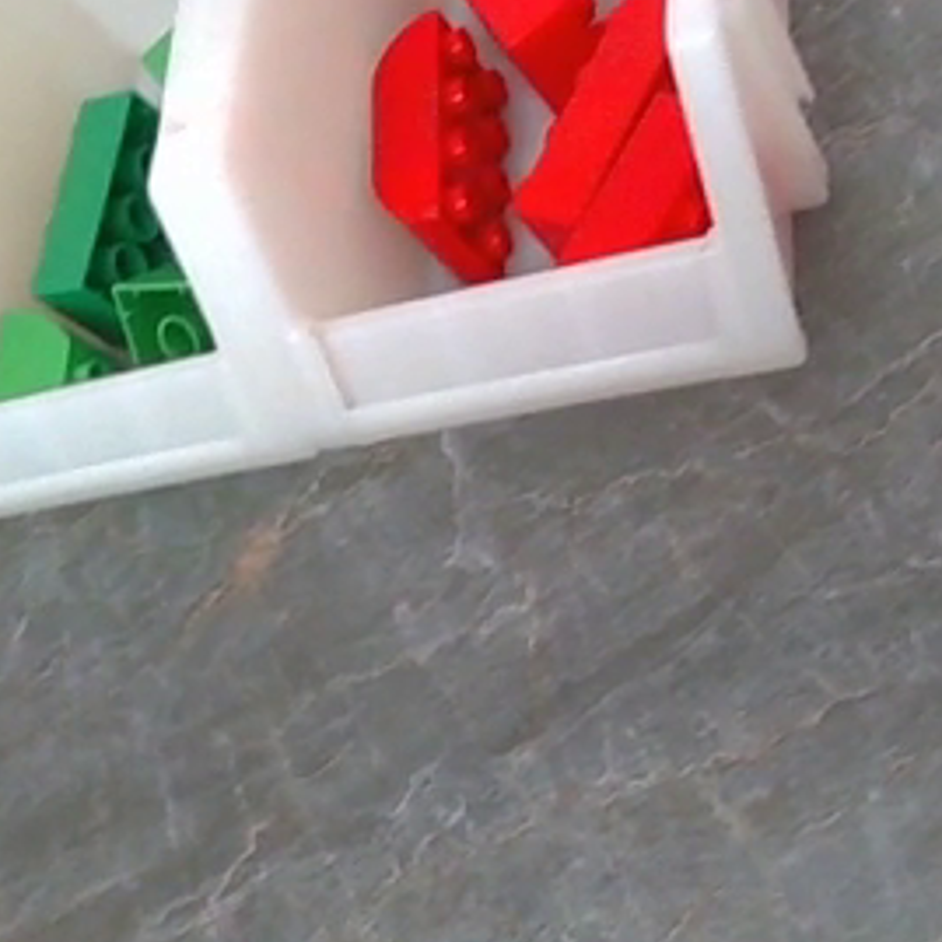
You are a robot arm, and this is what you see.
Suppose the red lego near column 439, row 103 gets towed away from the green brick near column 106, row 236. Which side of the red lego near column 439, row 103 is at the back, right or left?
Left.
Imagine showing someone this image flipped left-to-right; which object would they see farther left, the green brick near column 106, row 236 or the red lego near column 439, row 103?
The red lego.
